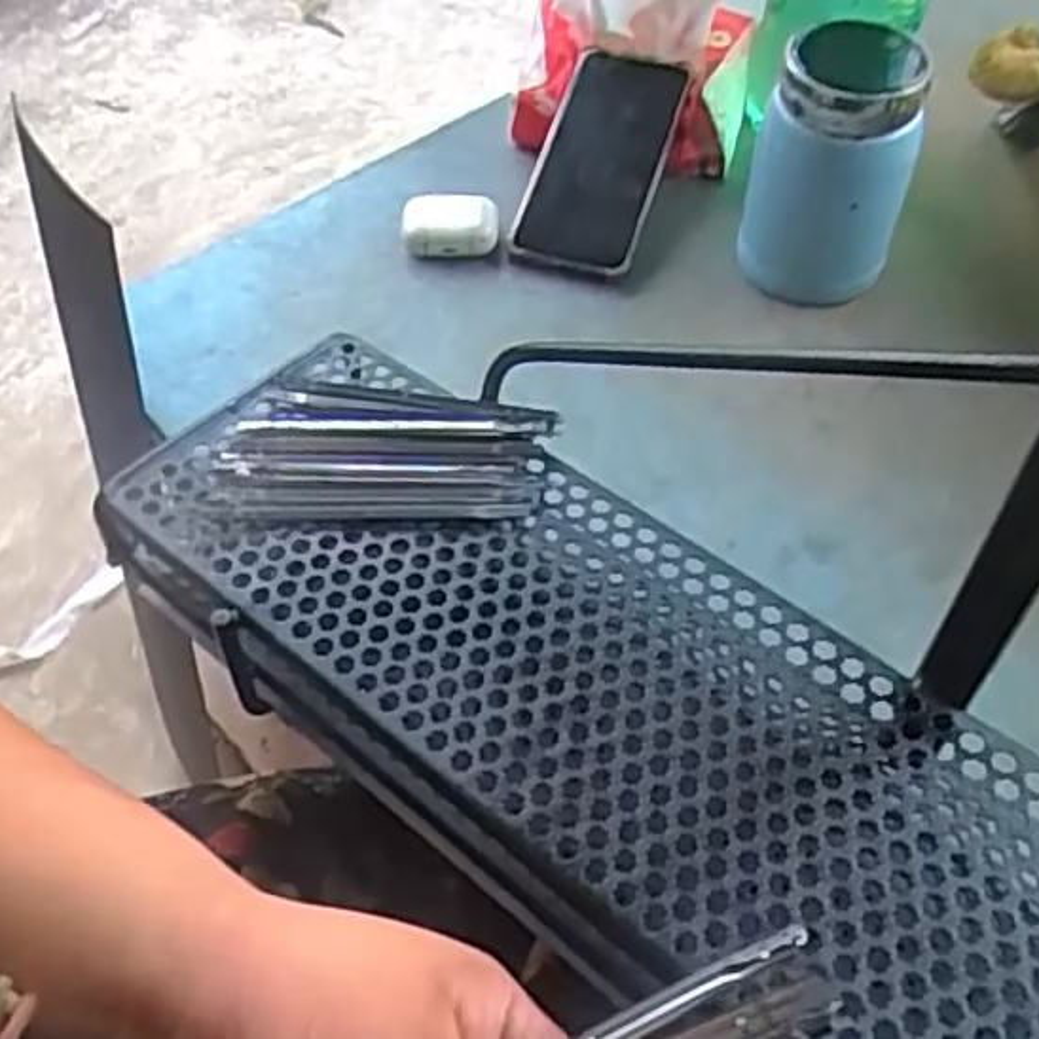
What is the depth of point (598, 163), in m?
0.72
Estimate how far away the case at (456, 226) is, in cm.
69.8
